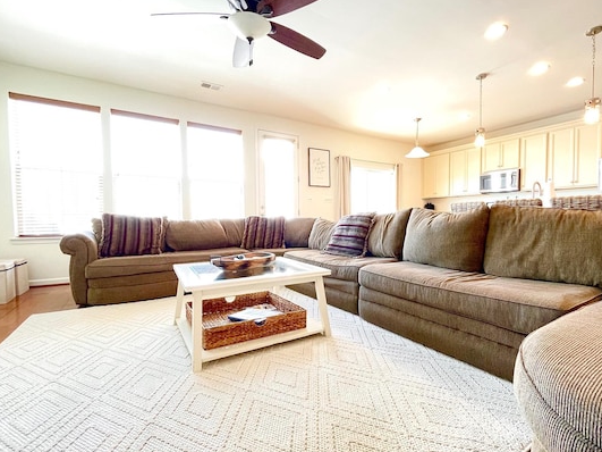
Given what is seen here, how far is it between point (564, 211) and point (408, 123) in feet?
12.8

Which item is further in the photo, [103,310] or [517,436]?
[103,310]

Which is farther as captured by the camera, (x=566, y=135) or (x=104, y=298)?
(x=566, y=135)

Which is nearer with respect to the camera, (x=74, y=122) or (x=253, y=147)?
(x=74, y=122)

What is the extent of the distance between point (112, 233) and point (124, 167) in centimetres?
133

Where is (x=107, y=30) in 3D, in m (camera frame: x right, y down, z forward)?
(-1.73, -1.76, 2.76)

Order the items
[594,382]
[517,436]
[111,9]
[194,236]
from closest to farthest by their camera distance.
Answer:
[594,382]
[517,436]
[111,9]
[194,236]

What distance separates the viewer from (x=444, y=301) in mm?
1531

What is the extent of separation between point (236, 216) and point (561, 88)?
490cm

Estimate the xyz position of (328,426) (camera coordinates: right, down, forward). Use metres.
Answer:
(0.11, 0.77, 1.08)

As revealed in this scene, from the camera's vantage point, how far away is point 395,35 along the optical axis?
2.62 meters

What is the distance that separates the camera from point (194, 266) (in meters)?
2.18

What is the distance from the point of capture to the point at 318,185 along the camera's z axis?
5.35 meters

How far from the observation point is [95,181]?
3891 millimetres

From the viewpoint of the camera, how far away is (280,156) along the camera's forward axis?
506 cm

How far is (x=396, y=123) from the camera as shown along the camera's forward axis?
199 inches

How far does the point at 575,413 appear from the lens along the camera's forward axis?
53cm

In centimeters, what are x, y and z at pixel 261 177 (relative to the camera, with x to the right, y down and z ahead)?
(-64, -80, 486)

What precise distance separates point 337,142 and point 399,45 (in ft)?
9.04

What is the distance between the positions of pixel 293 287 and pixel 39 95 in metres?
3.69

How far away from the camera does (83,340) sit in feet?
6.55

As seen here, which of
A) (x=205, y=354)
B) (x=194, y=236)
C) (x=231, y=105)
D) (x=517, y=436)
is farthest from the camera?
(x=231, y=105)

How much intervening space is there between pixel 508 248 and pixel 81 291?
11.4 ft
